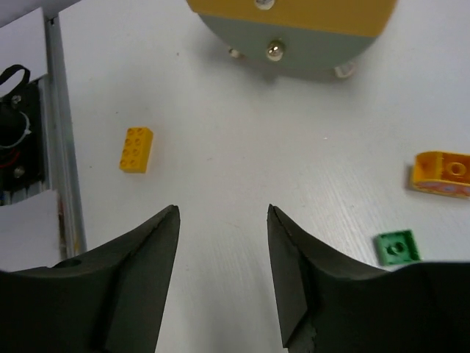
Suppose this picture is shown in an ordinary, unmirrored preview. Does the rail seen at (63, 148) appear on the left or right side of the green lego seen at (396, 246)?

left

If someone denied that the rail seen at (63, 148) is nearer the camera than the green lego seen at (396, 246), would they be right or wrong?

right

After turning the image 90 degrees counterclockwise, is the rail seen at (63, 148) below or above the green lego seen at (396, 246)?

below

